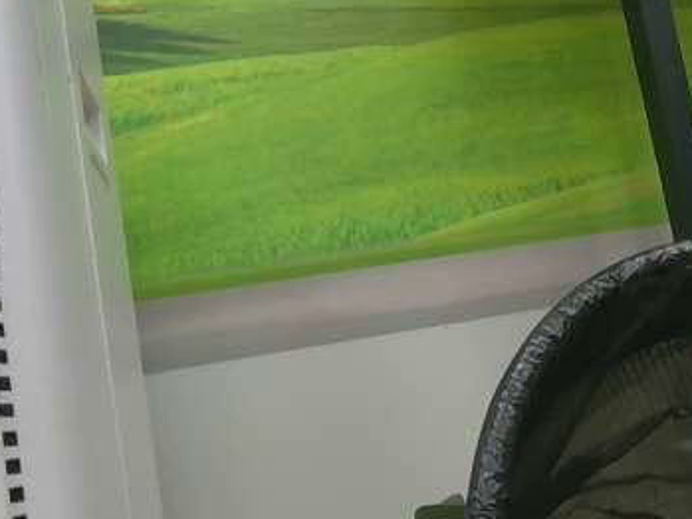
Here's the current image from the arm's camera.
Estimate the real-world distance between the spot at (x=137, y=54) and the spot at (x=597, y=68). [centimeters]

~57.5 centimeters

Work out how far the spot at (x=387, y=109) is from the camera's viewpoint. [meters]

~0.989 meters

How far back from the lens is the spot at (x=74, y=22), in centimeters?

~62.6 centimeters

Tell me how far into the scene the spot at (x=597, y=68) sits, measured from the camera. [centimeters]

~102.5 centimeters

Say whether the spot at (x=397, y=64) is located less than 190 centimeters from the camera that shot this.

Yes

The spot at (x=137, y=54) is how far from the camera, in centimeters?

~98.4 centimeters

